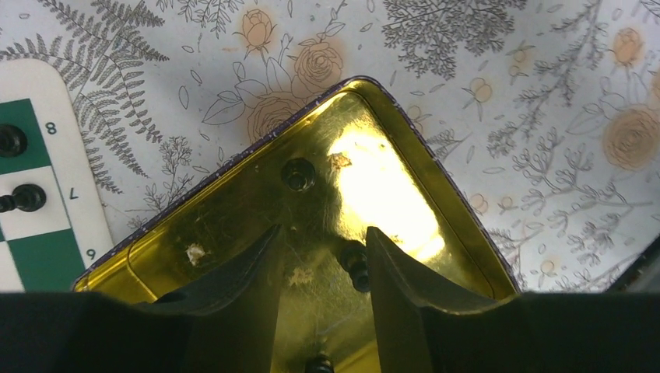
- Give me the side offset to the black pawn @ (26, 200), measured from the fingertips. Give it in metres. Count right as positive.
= -0.166
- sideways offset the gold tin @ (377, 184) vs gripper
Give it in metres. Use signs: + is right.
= +0.029
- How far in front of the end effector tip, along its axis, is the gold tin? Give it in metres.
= 0.049
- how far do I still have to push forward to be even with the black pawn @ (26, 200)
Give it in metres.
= 0.031
